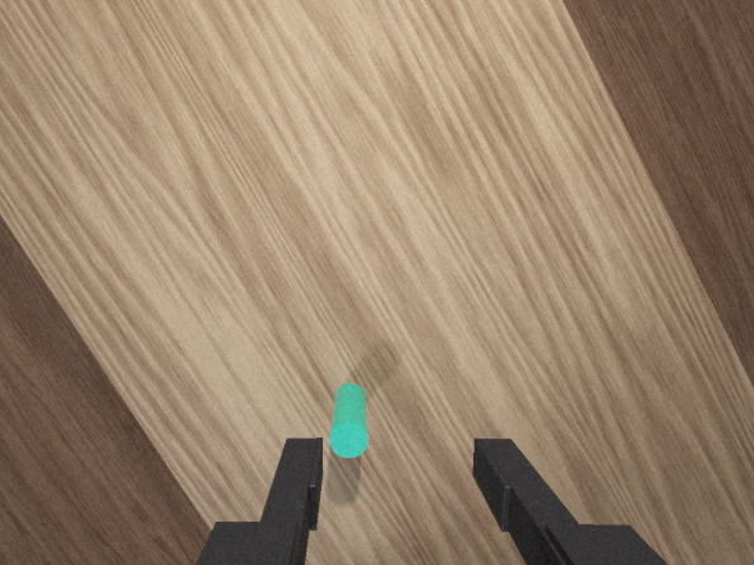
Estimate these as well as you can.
[request] Where does the cylinder sit, left or right, with respect to the gripper?
[reply] left
[request] After going 26 centimetres forward, am I still short of the cylinder? (Y/N)
[reply] N
[request] In gripper terms, how much left/right and up/down until the tool tip points at the point at 227,60?
[reply] left 12.3 centimetres, up 23.6 centimetres
[request] fingertips to the point at 670,443, forward component along the gripper's pointing direction only?
[reply] 18.3 centimetres
[request] Tool tip moves 40 centimetres along its heading. Still short of the point at 392,52 afterwards? (Y/N)
[reply] N
[request] Distance the end effector must still advance to come level with the point at 227,60?
[reply] 19.3 centimetres
